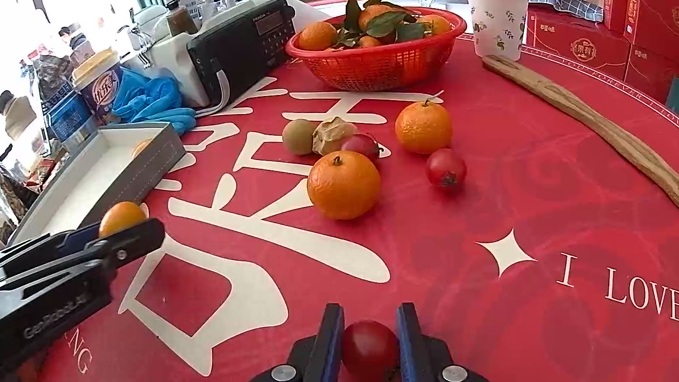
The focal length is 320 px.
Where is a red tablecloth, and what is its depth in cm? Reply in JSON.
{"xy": [573, 197], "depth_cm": 15.7}
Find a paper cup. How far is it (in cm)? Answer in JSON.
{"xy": [497, 19], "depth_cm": 24.7}
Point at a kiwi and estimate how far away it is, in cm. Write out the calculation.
Location: (298, 136)
Opposite edges: (294, 155), (301, 118)
Apparent size = √((301 - 294)² + (155 - 118)²) = 38 px
Physical size ≈ 2.5 cm
Depth = focal length × physical size / apparent size = 320 × 2.5 / 38 = 21.1 cm
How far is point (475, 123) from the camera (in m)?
0.215
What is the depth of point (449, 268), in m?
0.144
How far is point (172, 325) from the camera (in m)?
0.145
